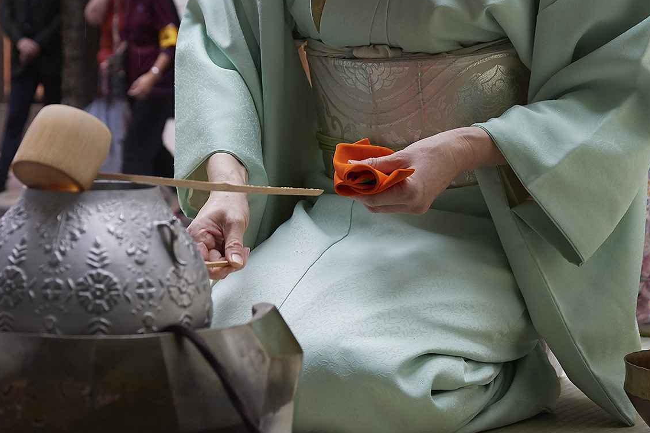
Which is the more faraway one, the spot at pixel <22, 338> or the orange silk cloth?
The orange silk cloth.

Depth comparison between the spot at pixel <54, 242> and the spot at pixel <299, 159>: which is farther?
The spot at pixel <299, 159>.

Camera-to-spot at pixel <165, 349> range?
1.45 m.

